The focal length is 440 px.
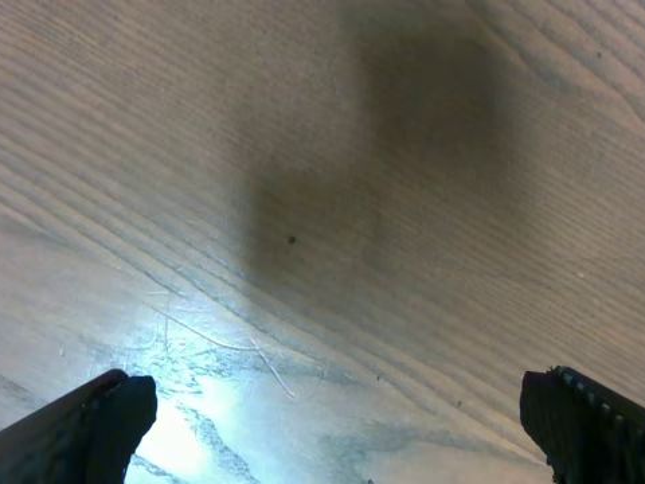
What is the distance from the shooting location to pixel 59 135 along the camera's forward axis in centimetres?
19.9

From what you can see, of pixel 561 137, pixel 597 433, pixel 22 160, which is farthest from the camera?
pixel 561 137

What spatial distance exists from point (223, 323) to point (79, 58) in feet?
0.448

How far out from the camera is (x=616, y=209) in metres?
0.222

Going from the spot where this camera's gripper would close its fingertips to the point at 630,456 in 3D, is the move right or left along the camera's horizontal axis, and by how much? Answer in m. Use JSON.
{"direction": "right", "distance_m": 0.045}

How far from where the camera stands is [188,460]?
20.3 cm

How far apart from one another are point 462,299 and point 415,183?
0.062 meters

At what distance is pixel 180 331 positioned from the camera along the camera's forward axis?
7.99 inches

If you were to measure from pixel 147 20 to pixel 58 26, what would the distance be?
39 mm

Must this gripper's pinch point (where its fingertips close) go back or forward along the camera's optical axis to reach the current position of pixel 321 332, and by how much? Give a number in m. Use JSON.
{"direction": "forward", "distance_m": 0.113}

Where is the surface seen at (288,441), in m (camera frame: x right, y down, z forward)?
(-0.016, 0.095, 0.207)

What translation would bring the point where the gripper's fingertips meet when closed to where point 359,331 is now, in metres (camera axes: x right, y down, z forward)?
(0.015, 0.009, 0.115)

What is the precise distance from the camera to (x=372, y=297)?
0.210 metres

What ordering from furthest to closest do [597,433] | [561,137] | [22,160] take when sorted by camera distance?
1. [561,137]
2. [22,160]
3. [597,433]

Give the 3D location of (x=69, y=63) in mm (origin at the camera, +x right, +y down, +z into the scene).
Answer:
(-114, -80, 199)

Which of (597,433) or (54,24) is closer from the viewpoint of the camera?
(597,433)

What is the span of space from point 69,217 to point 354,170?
0.131 m

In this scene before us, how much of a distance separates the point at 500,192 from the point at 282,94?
0.387 ft

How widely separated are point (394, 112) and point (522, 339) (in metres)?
0.131

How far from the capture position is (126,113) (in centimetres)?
20.1

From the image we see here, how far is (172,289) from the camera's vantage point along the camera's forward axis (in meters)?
0.203

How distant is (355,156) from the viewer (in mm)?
210

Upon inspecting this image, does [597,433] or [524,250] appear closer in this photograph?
[597,433]

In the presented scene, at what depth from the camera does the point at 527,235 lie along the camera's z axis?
8.57 inches

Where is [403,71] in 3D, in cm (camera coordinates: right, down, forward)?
(4.0, -8.3, 21.2)

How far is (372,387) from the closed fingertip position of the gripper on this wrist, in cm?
12.3
